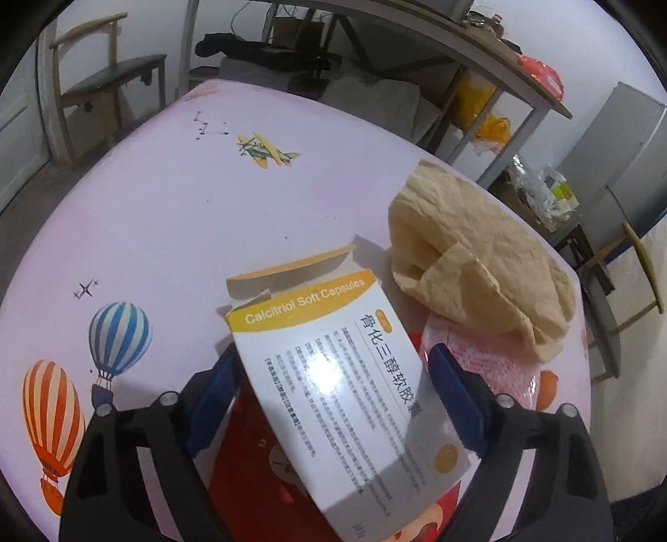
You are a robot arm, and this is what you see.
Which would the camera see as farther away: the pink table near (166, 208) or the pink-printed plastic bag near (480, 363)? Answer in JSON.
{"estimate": "pink table"}

